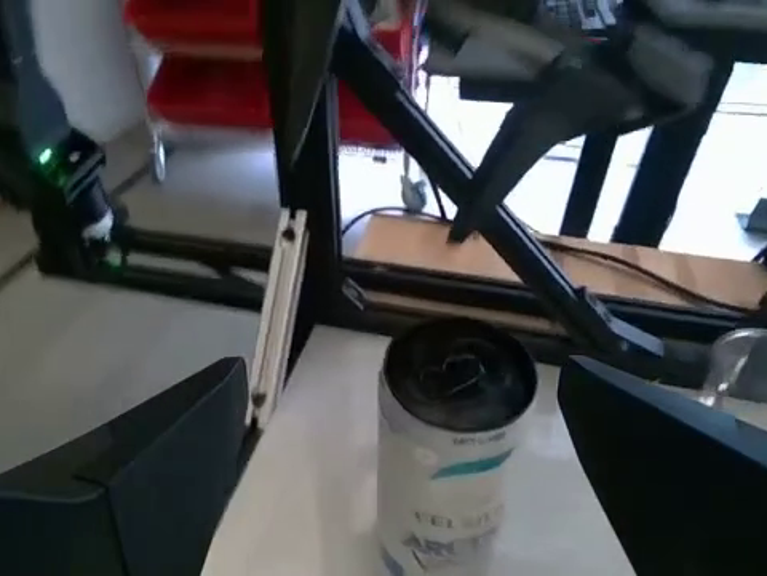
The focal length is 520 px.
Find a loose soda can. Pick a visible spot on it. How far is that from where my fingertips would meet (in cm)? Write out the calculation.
Where the fingertips would meet: pixel (411, 379), depth ≈ 10.9 cm
Loose soda can: pixel (456, 420), depth ≈ 16.9 cm
Forward = object depth − fingertip depth = 16.9 − 10.9 = 6.0 cm
Right of the fingertips ≈ 2.0 cm
Down from the fingertips ≈ 2.3 cm
Straight-line distance = √(forward² + right² + down²) = √(6.0² + 2.0² + 2.3²) = 6.7 cm
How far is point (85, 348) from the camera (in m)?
1.49
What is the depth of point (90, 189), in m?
0.45
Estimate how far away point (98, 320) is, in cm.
156.9
